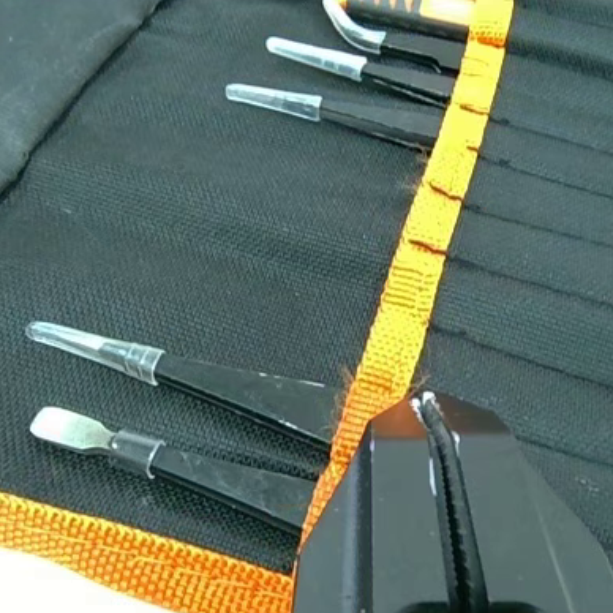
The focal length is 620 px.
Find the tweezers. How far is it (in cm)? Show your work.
Position in the image: (414, 84)
Opposite edges: (268, 47), (450, 93)
Apparent size = sqrt((450 - 268)^2 + (93 - 47)^2) = 188 px
True size: about 5.2 cm
Distance from the camera = focal length * true size / apparent size = 620 * 5.2 / 188 = 17.1 cm
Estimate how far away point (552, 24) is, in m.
0.176
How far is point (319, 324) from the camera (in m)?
0.123
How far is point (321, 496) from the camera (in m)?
0.104
